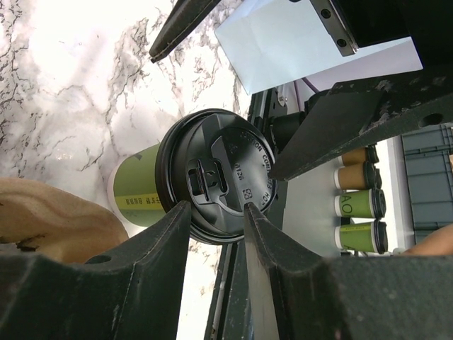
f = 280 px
Operator: depth of the black lid located at (214, 161)
(Unit: centimeters) Return JSON.
Robot: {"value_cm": 16.9}
Operator: How far laterally do the gripper fingers have to travel to be aligned with the black lid located at (214, 161)? (Unit: centimeters) Return JSON. Positive means right.
Robot: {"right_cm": -0.2}
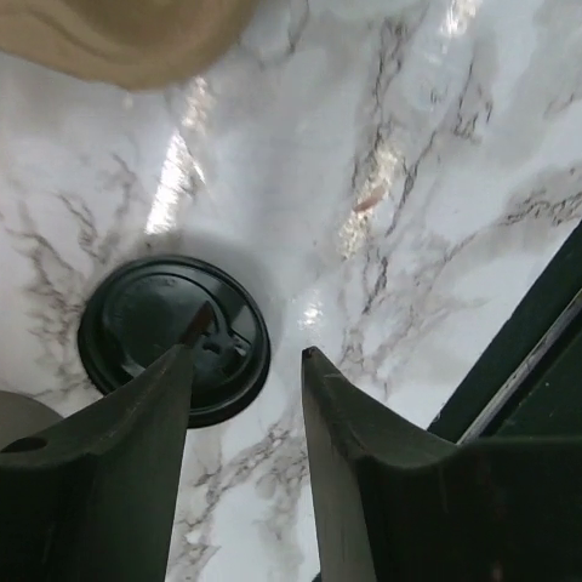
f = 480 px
Operator: depth of the round black plastic lid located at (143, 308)
(Unit: centimeters) Return JSON.
Robot: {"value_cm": 23.0}
Operator: How far laterally do the gripper fingers have to travel to be aligned with the round black plastic lid? (Unit: centimeters) Return JSON. Count right as positive.
Robot: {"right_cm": -5.3}
